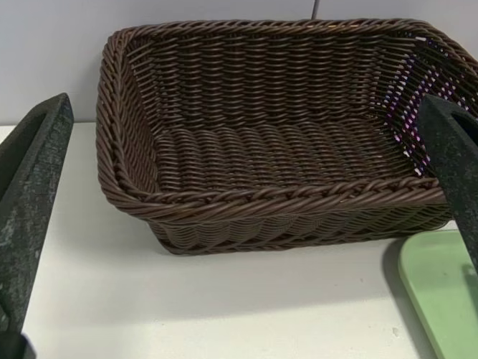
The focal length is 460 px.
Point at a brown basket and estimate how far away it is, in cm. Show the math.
Position in the image: (262, 156)
Opposite edges: (318, 20), (331, 242)
Apparent span = √((331 - 318)² + (242 - 20)²) = 222 px
True span ≈ 19.0 cm
Distance = focal length · true span / apparent span = 460 · 19.0 / 222 = 39.4 cm
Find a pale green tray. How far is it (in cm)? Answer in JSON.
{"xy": [441, 281], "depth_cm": 33.4}
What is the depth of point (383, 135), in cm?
44.3
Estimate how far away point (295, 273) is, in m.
0.34
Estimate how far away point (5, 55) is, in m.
0.41
